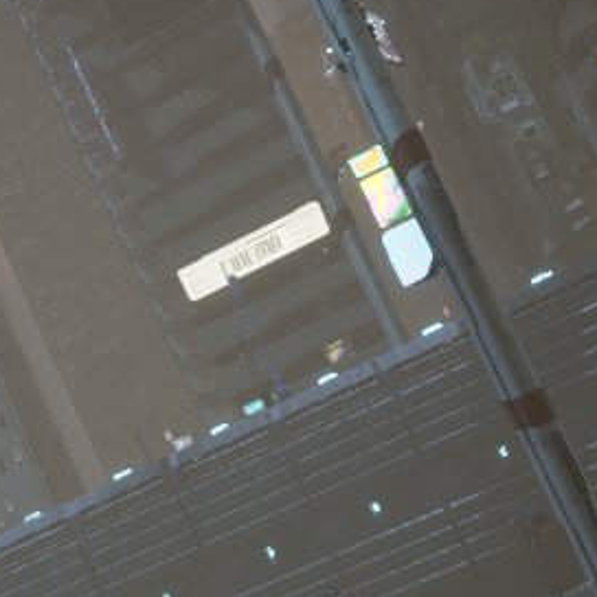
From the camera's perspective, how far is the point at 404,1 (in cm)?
5334

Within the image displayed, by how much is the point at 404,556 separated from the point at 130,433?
45.0 m

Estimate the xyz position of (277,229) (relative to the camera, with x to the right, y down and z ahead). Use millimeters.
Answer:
(-1645, -4140, 48570)

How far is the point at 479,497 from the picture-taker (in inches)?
1358

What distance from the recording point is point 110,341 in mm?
74387

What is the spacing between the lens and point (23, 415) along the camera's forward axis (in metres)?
52.2

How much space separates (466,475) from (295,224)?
825 inches

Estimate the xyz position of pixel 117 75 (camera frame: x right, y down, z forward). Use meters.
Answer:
(-13.14, -15.20, 53.06)

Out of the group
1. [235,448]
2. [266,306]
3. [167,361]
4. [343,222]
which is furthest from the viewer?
[167,361]

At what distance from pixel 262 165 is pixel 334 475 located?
77.5ft

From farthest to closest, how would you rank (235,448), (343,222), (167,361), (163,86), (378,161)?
(167,361), (163,86), (343,222), (235,448), (378,161)

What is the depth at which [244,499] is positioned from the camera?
113 feet

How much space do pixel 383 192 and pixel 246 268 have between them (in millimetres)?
24483

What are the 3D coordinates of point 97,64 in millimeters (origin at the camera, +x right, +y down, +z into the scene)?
(-14208, -15622, 51865)

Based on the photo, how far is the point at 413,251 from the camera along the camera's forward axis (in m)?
24.6

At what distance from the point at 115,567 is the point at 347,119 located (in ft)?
204

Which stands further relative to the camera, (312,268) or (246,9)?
(312,268)

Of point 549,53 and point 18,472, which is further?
point 549,53

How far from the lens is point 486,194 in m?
55.0

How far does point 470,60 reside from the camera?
50.9 metres

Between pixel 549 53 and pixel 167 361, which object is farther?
pixel 167 361

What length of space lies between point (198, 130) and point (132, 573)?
3140cm

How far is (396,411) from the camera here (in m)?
35.4
